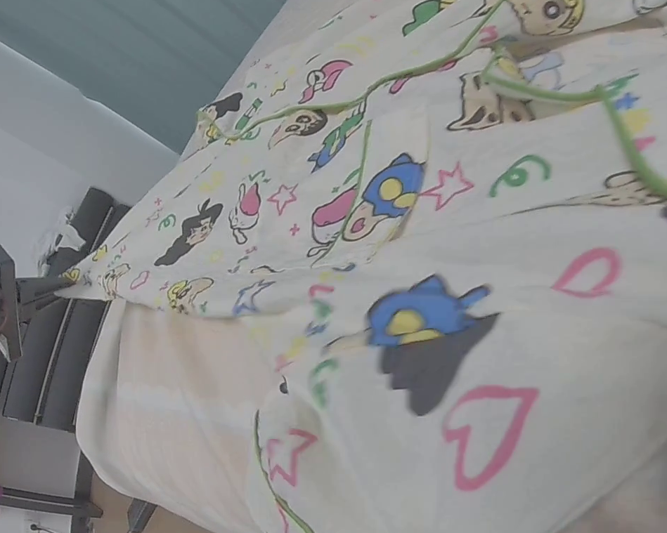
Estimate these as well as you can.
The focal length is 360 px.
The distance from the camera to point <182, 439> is 20.7 centimeters.
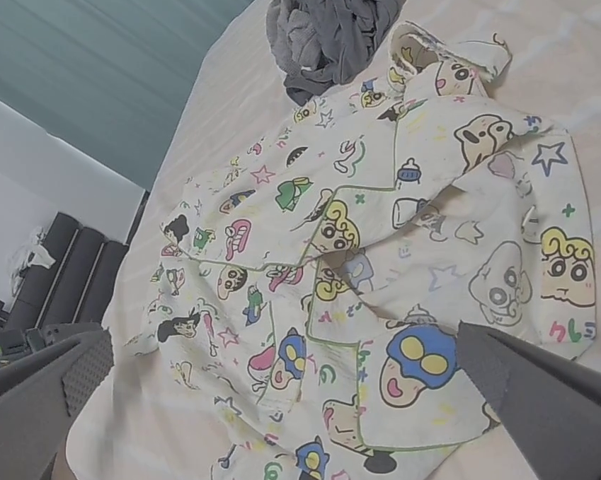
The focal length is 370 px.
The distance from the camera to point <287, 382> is 28.9 centimeters.
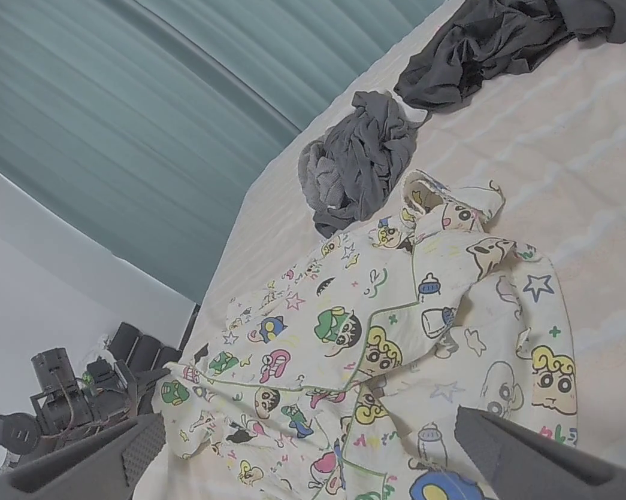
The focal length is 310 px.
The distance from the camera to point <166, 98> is 148.1 centimeters.
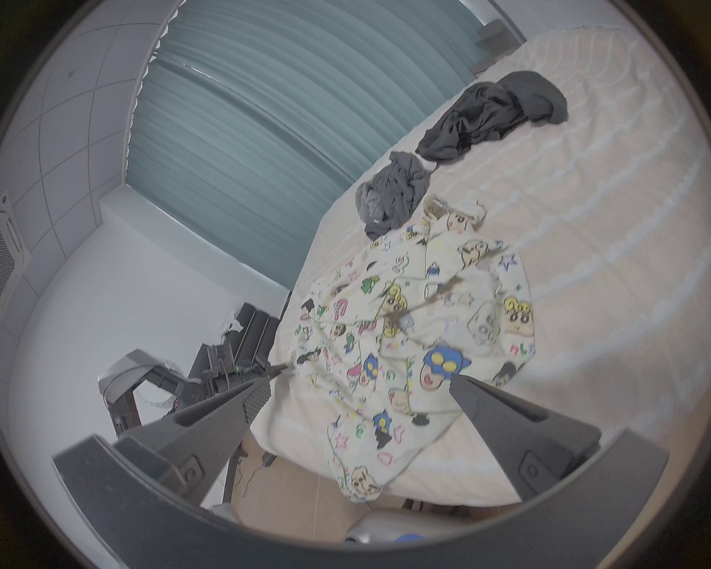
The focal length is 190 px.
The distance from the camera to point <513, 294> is 17.5 centimeters.
